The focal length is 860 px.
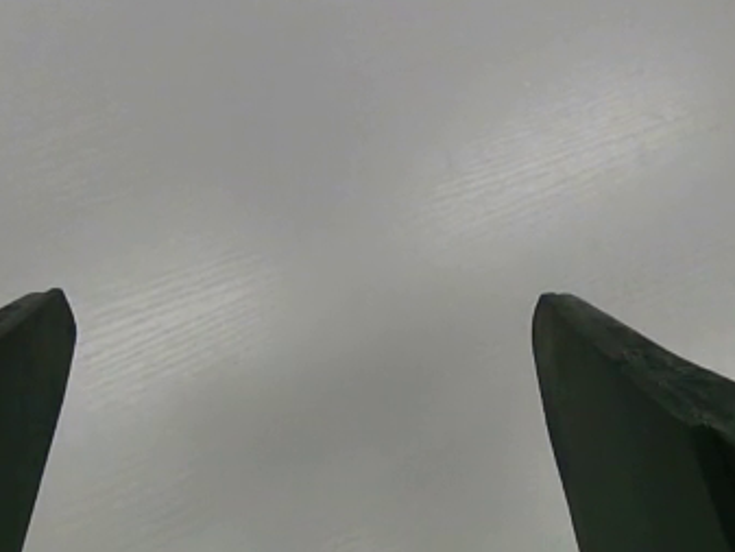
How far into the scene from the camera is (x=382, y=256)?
1.402 feet

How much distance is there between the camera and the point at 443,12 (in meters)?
0.444

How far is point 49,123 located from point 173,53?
7.1 centimetres

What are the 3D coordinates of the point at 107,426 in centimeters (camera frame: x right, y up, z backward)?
(-12.3, -7.1, -40.3)

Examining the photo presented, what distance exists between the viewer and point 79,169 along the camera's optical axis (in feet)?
1.352

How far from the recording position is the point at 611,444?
11.5 cm

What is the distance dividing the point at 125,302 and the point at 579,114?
25.1cm

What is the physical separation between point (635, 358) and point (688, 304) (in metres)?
0.359

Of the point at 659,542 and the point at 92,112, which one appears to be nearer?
the point at 659,542

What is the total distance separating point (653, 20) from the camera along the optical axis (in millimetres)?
459

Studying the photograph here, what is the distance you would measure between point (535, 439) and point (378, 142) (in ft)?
0.546

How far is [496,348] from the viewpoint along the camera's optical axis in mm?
431

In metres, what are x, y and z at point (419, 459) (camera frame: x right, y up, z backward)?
(0.025, -0.088, -0.421)

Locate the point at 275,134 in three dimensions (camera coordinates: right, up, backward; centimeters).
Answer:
(-4.6, 7.2, -42.6)

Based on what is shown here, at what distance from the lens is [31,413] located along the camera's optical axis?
0.134m

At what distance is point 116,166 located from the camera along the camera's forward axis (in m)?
0.415

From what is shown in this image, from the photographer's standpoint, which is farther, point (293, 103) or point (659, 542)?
point (293, 103)

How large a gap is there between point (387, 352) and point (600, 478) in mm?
304

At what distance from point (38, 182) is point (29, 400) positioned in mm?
304

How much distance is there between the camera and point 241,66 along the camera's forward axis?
427 mm
